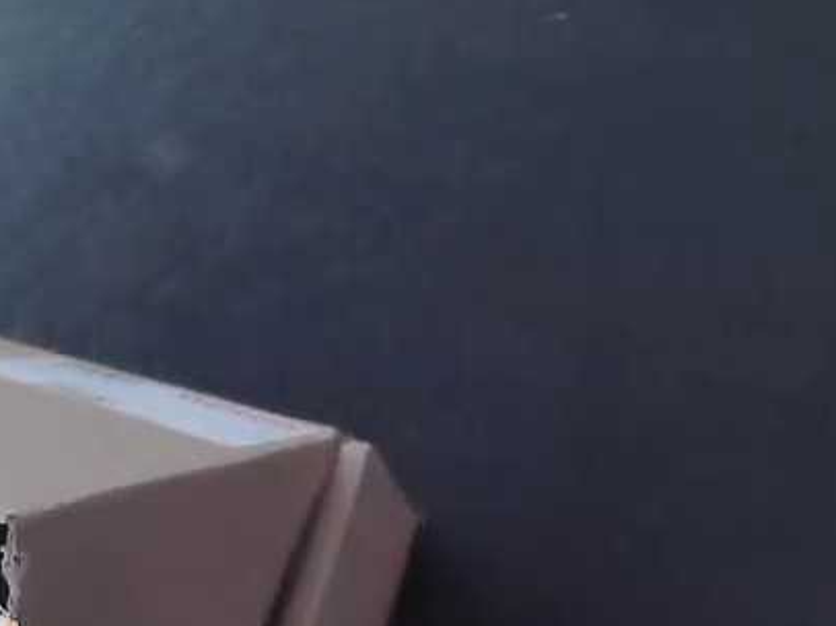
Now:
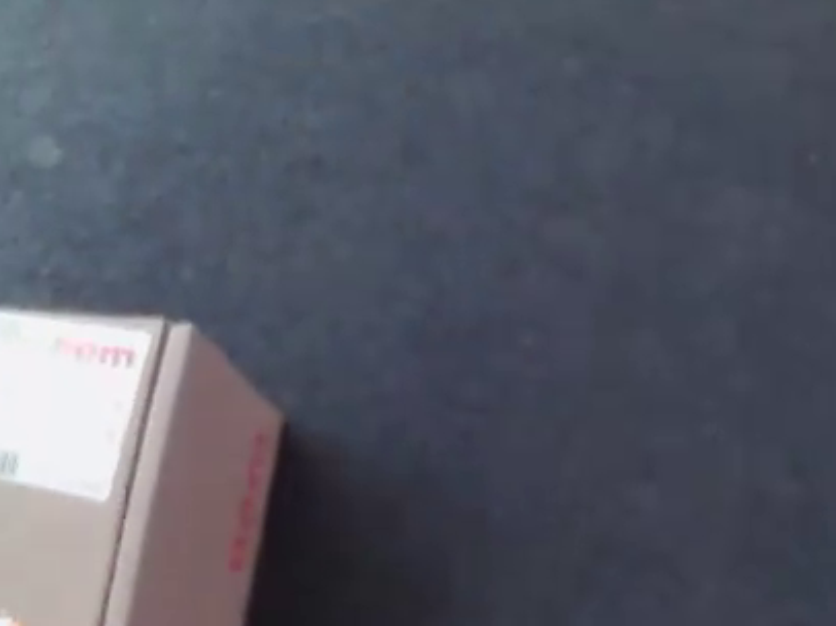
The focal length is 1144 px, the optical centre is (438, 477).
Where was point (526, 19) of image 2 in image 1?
[736, 105]
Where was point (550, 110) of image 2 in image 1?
[754, 216]
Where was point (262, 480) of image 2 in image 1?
[391, 589]
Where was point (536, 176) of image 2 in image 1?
[732, 290]
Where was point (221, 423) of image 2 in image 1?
[373, 541]
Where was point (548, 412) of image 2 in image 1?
[713, 563]
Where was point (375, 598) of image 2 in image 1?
out of view
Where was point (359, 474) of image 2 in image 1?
[499, 597]
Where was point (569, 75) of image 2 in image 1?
[777, 179]
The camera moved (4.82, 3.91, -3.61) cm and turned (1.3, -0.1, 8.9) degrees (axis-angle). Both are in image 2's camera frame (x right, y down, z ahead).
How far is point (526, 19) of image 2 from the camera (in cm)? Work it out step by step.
Match in image 1: (736, 105)
Lens distortion: too large to triangulate
Depth ~ 39.0 cm
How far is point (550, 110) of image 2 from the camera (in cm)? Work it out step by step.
Match in image 1: (754, 216)
Lens distortion: too large to triangulate
Depth ~ 37.8 cm
